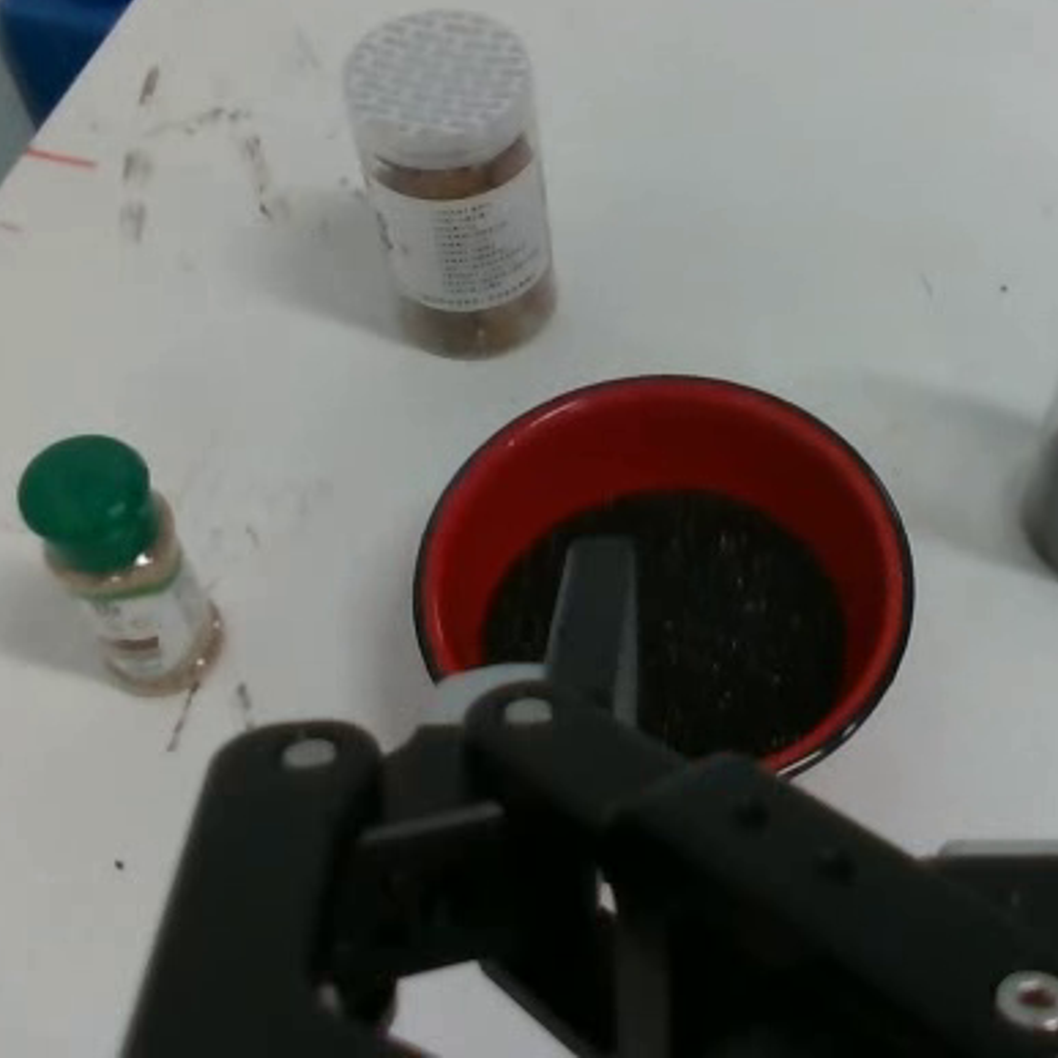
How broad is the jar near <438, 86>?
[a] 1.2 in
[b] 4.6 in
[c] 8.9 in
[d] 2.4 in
d
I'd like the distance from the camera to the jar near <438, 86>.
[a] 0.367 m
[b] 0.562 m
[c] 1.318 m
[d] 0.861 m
b
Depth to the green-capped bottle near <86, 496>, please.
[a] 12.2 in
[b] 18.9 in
b
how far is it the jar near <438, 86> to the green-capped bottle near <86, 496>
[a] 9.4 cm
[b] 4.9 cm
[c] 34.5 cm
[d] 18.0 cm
d
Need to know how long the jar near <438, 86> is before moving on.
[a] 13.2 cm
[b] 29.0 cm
a
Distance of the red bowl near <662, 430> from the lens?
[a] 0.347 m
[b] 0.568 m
b
